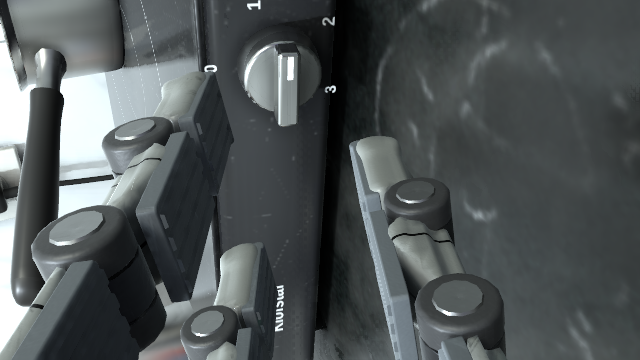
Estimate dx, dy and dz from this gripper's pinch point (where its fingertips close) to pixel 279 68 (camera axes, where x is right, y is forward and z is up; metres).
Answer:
(-0.011, 0.074, 0.053)

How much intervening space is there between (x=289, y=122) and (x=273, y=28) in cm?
3.8

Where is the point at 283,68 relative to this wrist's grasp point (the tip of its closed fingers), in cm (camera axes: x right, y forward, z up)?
(-0.9, 7.4, 5.3)

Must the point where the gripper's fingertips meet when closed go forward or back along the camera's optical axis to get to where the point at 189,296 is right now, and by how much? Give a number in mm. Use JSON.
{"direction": "back", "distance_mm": 47}

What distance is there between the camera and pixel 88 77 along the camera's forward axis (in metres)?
0.629

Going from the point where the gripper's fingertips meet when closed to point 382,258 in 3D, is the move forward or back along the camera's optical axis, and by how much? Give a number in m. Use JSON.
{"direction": "back", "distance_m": 0.035}

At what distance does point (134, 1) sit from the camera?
345 millimetres

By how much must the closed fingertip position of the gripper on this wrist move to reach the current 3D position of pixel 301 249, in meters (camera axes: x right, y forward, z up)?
(-0.006, 0.169, -0.026)

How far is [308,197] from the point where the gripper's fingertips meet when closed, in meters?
0.149

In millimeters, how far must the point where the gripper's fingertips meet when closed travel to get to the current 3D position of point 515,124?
76

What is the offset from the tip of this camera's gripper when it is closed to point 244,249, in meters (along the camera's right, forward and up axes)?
(-0.018, 0.022, -0.009)

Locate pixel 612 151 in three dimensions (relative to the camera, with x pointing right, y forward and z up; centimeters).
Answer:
(7.5, 15.5, 0.7)

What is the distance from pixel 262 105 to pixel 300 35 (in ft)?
0.105

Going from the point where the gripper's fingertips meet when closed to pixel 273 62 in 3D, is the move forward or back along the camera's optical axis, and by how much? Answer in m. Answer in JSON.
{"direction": "forward", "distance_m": 0.084}

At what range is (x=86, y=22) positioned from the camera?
15.21 inches

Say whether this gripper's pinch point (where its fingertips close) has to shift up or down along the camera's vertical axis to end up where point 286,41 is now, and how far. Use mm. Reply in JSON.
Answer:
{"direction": "up", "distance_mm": 64}

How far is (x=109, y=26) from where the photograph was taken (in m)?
0.395

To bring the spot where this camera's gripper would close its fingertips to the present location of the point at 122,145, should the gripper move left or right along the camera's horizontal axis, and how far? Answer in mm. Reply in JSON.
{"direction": "left", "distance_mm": 35}

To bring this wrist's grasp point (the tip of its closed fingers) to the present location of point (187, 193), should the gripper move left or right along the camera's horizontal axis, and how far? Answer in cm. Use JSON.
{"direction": "left", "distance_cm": 2.0}

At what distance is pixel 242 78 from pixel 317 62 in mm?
31
